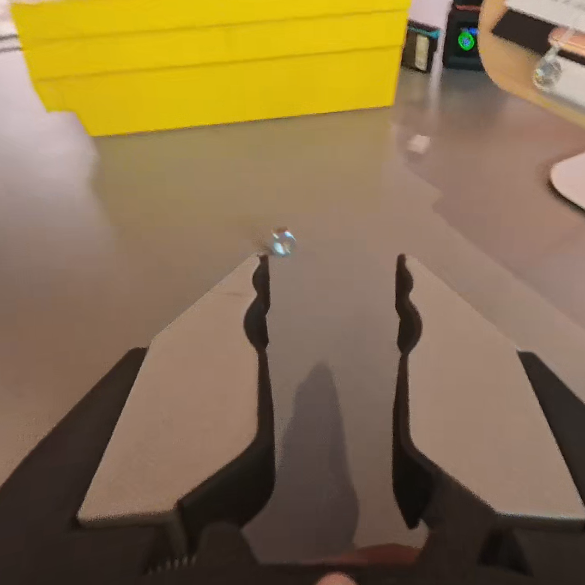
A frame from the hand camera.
How far is the yellow bins at (218,31) away from the small silver nut at (281,244)? Answer in centimetres. Answer in JSON.
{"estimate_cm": 17.9}

How far is the point at (317,432) away from the point at (206,319)? Answer in centimetres. Answer in JSON.
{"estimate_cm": 10.8}

How far is the point at (88,80) away from the point at (472,221)? Answer in centimetres. Answer in JSON.
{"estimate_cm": 30.1}

How far is the point at (512,412) away from the point at (132,470)? Answer in centimetres. Answer in JSON.
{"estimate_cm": 6.5}

